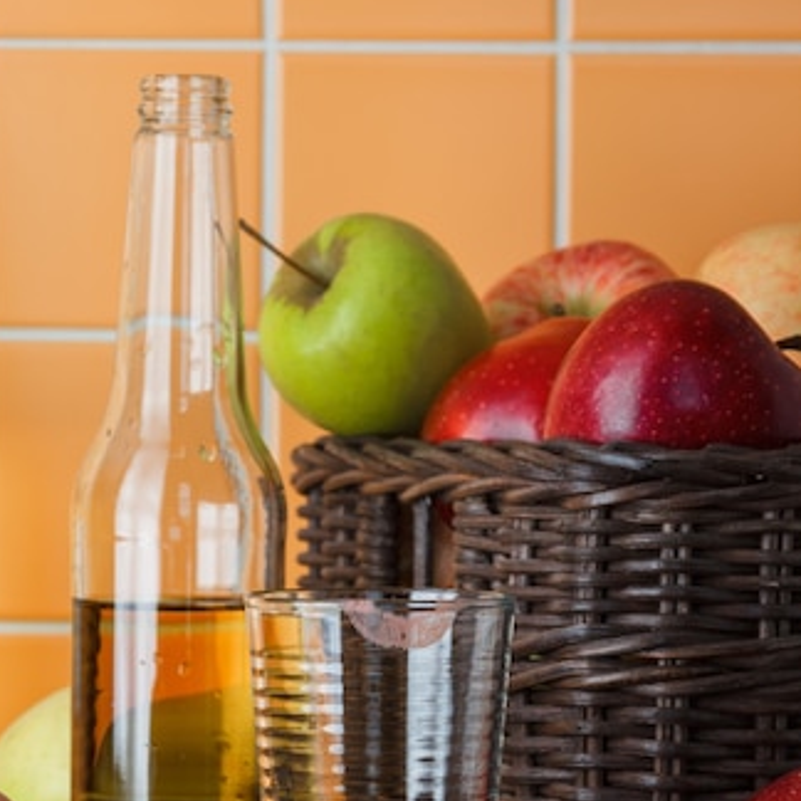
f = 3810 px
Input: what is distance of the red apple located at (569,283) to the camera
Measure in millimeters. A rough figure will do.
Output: 1168 millimetres
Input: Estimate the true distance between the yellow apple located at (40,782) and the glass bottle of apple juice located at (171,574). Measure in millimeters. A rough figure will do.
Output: 113 millimetres
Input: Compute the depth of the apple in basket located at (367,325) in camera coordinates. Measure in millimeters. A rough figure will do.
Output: 1133 millimetres
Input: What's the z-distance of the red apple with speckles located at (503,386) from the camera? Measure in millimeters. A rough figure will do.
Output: 1083 millimetres
